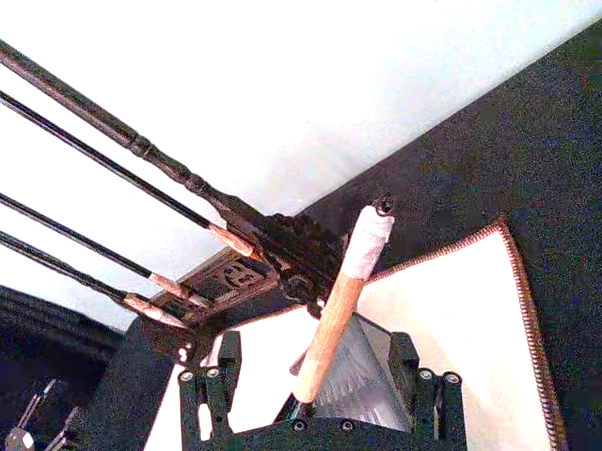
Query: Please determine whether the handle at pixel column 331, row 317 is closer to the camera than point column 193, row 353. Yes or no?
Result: yes
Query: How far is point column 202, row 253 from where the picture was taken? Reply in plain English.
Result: 63.4 centimetres or so.
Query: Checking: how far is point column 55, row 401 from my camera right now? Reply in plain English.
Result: Close to 46.1 centimetres.
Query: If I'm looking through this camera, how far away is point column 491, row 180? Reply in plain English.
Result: It's 26.4 centimetres away.
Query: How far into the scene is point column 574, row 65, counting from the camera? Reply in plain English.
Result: Somewhere near 25.9 centimetres.
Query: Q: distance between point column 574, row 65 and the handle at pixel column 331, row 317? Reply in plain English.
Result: Roughly 25.2 centimetres in a straight line.
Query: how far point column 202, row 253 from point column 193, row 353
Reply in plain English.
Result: My estimate is 21.0 centimetres.
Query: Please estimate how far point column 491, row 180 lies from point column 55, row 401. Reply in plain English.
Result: About 54.7 centimetres, straight-line.
